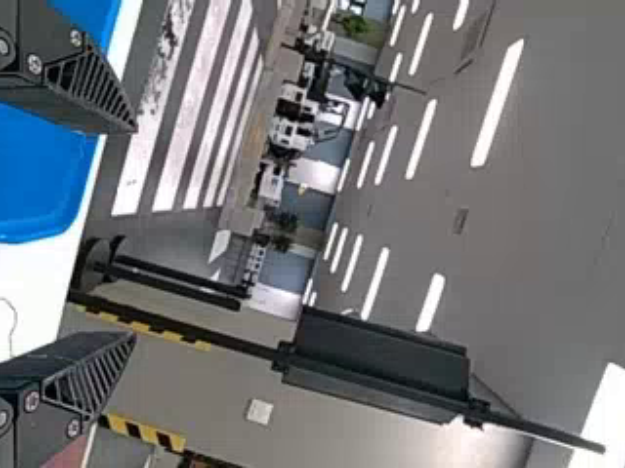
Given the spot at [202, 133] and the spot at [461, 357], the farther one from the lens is the spot at [202, 133].
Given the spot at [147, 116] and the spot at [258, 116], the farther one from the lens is the spot at [258, 116].
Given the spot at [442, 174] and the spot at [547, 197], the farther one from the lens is the spot at [442, 174].
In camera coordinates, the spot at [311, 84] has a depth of 728 cm.
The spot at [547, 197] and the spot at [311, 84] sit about 522 cm from each other.
